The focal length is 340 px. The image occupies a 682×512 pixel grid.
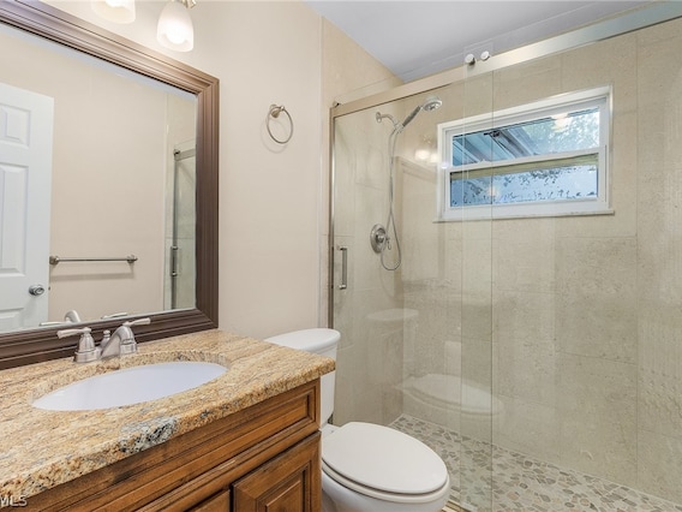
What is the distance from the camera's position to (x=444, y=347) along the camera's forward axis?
204 centimetres

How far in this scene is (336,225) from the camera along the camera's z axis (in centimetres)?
200

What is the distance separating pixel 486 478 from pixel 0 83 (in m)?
2.34

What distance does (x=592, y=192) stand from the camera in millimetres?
1852

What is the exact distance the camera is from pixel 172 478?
588 mm

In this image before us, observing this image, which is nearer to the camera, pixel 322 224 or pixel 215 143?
pixel 215 143

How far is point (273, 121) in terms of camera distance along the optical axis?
162 cm

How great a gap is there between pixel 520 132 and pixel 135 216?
79.6 inches

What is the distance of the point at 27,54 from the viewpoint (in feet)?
2.94

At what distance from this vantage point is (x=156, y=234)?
119 centimetres

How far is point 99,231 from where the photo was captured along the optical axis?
1.04 metres

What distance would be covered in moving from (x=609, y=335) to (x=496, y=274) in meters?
0.60

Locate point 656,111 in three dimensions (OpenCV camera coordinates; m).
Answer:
(1.48, -0.68, 1.67)

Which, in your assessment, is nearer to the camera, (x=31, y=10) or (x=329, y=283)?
(x=31, y=10)

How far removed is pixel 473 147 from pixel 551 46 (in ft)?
1.70

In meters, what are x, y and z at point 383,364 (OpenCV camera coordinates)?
(0.27, 0.69, 2.18)

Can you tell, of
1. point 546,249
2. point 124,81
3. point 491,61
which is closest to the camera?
point 124,81

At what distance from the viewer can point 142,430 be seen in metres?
0.54

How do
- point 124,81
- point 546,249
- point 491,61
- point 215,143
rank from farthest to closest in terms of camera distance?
point 546,249 → point 491,61 → point 215,143 → point 124,81

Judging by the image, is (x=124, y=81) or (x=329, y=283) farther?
(x=329, y=283)

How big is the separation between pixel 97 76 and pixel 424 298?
1.88 metres

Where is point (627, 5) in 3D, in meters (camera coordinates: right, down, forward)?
(1.46, -1.28, 1.81)

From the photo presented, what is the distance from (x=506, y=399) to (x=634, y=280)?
0.90 m
